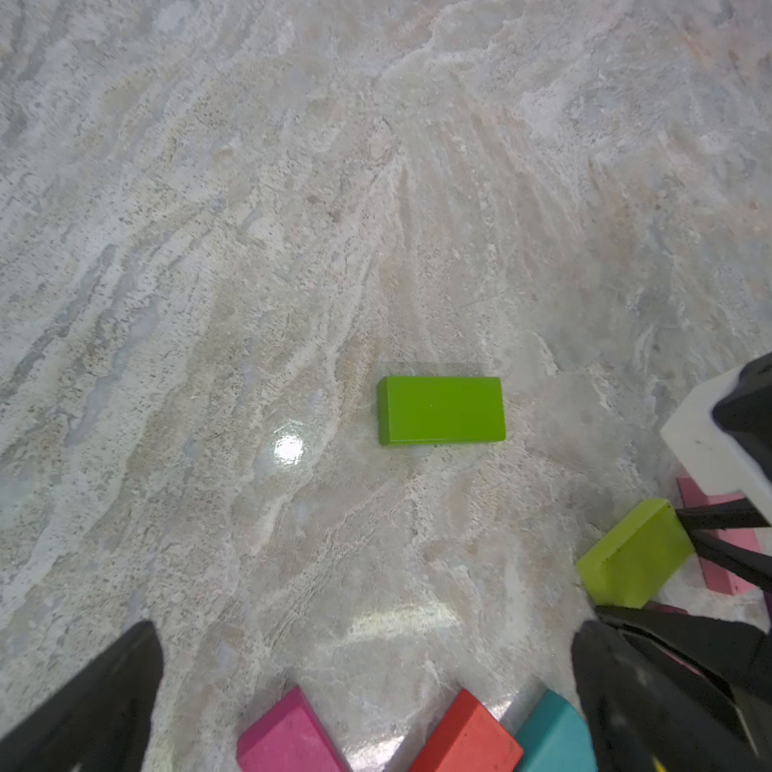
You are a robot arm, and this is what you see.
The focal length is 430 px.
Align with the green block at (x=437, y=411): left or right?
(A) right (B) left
(A)
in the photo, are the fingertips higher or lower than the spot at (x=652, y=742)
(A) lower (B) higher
(B)
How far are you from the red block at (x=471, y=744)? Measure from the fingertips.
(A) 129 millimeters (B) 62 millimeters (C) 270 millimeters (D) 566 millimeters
(A)
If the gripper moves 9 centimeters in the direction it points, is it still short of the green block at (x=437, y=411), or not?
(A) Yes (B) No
(A)
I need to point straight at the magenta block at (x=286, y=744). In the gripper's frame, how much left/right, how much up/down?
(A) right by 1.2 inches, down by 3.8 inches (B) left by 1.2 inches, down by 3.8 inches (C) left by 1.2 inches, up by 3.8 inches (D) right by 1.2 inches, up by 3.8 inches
(B)
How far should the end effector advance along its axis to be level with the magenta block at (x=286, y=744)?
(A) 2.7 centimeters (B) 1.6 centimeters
(A)
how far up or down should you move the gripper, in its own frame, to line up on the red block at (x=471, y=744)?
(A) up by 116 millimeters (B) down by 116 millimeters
(B)
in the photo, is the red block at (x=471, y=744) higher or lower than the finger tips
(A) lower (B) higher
(A)
